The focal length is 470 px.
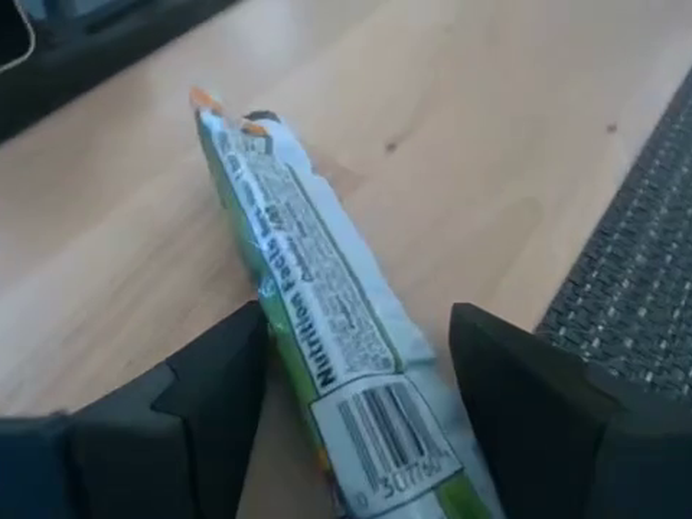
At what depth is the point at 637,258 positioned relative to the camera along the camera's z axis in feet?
0.429

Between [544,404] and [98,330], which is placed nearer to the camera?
[544,404]

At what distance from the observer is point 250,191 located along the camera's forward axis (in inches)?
4.26

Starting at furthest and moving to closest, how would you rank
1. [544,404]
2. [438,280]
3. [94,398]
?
[438,280] → [94,398] → [544,404]

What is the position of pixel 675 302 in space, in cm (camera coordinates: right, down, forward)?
(8.4, 1.1, 12.4)

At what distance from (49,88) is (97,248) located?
0.065 metres

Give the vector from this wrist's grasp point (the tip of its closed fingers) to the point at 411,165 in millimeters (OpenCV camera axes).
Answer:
(16, -47, 32)

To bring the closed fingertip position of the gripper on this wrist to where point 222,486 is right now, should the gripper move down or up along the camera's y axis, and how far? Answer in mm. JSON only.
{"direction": "down", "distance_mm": 20}

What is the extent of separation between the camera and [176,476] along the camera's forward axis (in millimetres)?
57

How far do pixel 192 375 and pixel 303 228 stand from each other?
1.79 inches

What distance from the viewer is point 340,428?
0.082 m

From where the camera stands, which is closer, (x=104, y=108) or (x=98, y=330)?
(x=98, y=330)

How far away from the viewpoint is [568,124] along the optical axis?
0.519ft

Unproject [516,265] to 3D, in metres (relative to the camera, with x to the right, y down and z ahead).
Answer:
(0.045, 0.002, 0.126)

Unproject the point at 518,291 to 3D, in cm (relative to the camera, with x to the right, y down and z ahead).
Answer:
(4.3, 0.8, 12.1)

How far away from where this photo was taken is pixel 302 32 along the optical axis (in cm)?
17.4

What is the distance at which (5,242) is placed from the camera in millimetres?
114

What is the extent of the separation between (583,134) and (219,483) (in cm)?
14.8

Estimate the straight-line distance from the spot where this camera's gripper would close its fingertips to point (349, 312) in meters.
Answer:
0.017

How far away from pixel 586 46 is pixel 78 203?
0.188m

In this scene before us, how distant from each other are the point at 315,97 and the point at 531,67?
0.082m

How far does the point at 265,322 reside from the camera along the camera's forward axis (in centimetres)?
10.1

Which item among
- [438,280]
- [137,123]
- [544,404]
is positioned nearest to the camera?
[544,404]

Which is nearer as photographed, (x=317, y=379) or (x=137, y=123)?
(x=317, y=379)

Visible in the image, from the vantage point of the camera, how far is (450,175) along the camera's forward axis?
141 millimetres

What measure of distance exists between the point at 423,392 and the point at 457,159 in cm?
8.2

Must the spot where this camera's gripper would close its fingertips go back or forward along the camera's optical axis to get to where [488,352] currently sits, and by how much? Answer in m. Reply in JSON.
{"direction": "back", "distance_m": 0.019}
